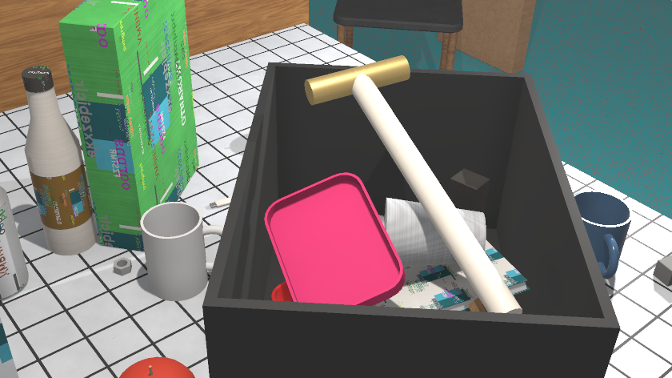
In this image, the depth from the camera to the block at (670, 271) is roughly 90.8 cm.
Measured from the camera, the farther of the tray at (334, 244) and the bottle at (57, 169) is the bottle.
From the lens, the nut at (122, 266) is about 92.1 cm away.
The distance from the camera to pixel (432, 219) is 69.5 cm.
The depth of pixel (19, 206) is 101.3 cm.
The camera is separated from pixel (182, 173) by 103.4 cm.
